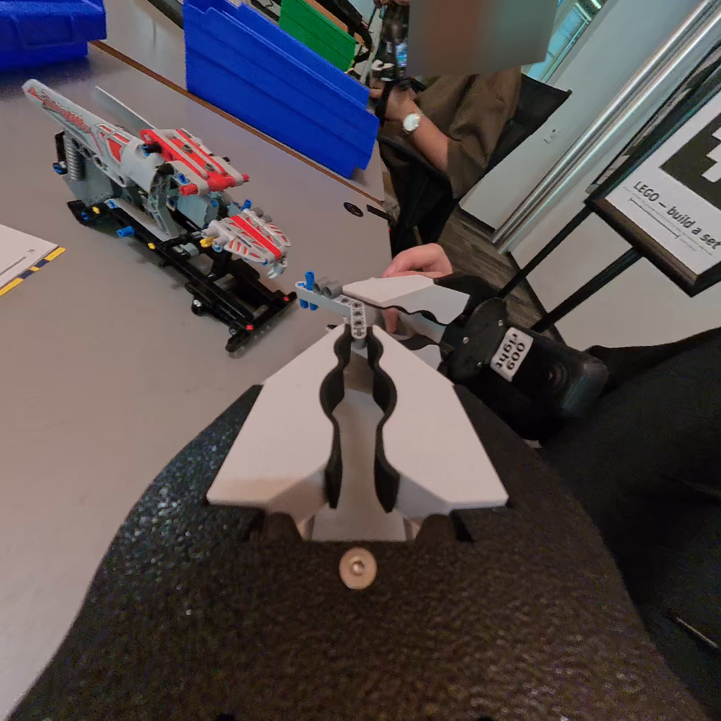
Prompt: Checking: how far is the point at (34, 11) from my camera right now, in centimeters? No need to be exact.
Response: 27 centimeters from the camera.

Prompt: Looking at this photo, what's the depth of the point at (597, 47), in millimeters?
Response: Roughly 2641 millimeters.

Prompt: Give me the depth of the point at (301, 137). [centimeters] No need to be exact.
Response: I'd say 49 centimeters.

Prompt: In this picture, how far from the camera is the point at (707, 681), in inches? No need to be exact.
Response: The depth is 6 inches.

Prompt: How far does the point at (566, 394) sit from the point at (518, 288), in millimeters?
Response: Best guess: 3259 millimeters.

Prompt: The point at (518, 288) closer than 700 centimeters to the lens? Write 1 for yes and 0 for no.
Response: 1

